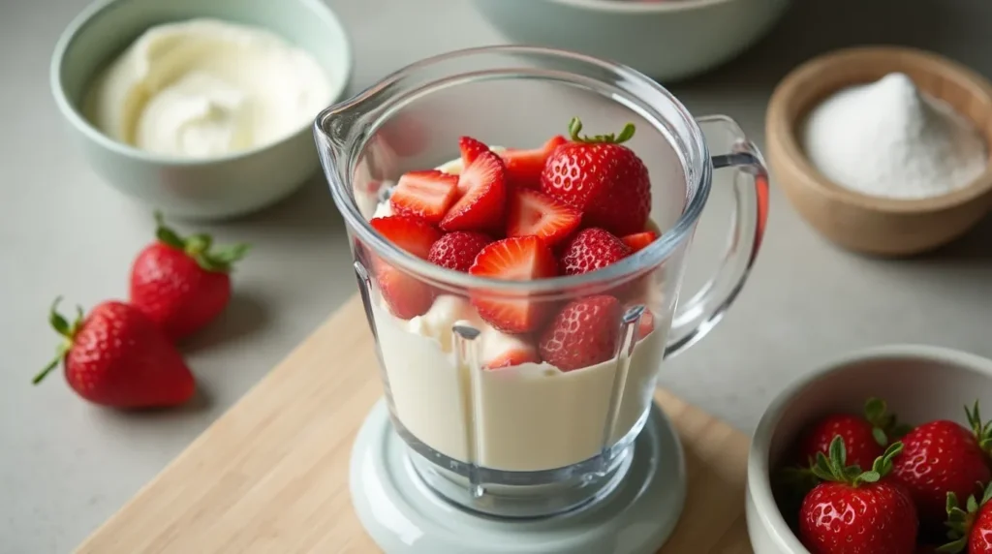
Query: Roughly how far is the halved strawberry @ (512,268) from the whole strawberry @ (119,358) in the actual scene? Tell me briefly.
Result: Somewhere around 177 millimeters.
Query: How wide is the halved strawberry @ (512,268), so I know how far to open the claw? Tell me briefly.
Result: 26 millimeters
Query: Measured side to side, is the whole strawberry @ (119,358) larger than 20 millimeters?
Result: Yes
